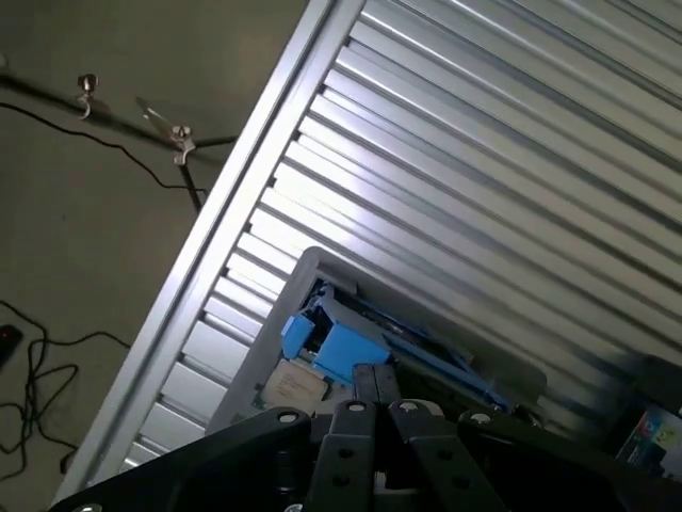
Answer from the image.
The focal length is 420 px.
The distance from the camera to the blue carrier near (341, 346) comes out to 16.9 cm.
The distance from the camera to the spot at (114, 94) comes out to 120.4 cm.
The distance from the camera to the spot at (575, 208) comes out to 31.9 cm.
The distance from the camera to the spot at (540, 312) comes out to 32.7 cm.
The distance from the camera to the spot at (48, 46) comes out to 121.0 cm.
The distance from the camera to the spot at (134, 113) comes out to 120.1 cm.
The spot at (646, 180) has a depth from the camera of 31.6 cm.
